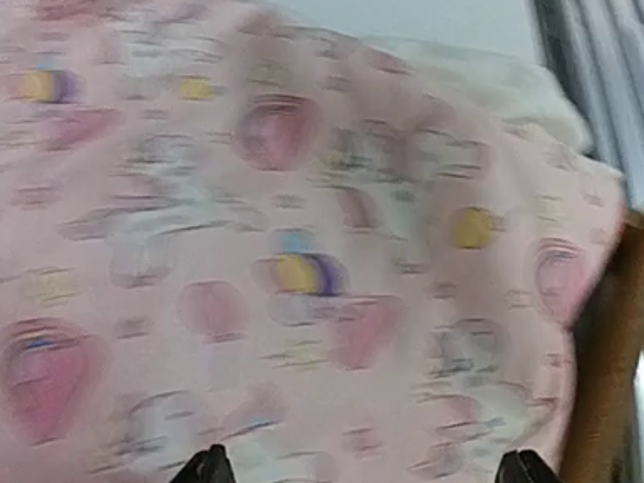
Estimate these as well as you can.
Comparing pixel column 116, row 131 and pixel column 109, row 354, the more distant object is pixel column 116, row 131.
The camera's distance to pixel column 361, row 272 is greater than its distance to pixel column 15, row 415 by 4.4 cm.
Pixel column 232, row 297 appears at a camera distance of 19.9 cm.
The z-distance from the camera to pixel column 99, row 468 is 16.8 cm.
The distance between the lens and pixel column 166, row 383 is 18.2 cm.
